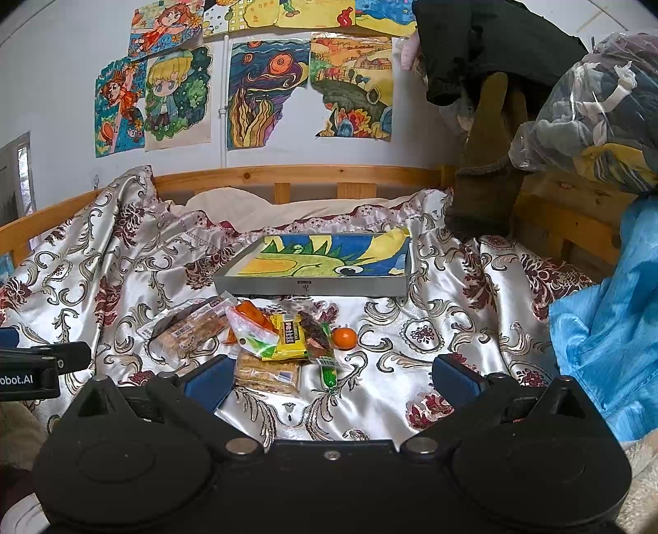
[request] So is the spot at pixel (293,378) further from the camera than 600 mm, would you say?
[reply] No.
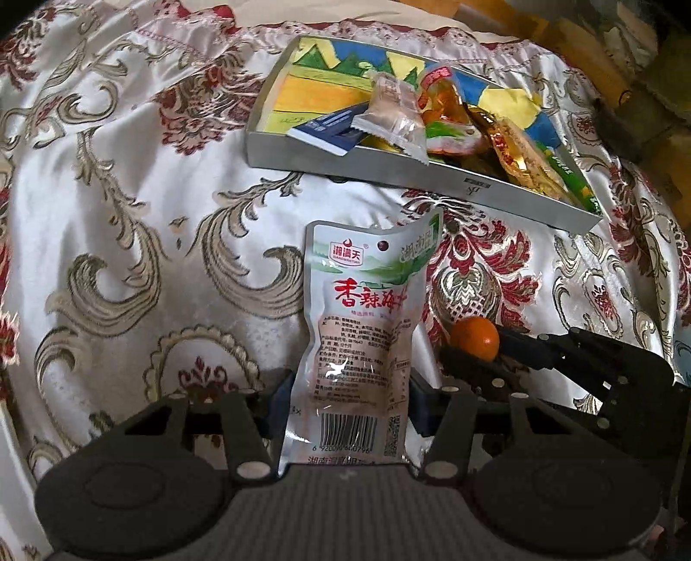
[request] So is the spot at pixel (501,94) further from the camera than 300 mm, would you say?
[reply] Yes.
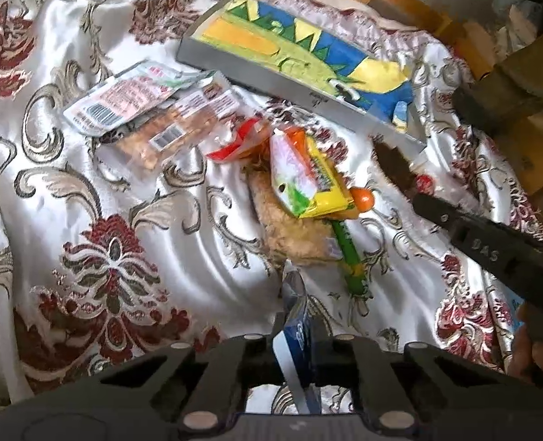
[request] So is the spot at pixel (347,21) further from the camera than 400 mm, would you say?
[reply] Yes.
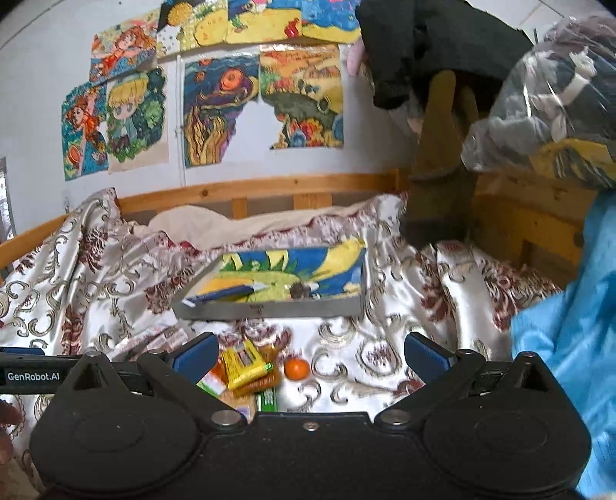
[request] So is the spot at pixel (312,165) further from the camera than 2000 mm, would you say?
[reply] No.
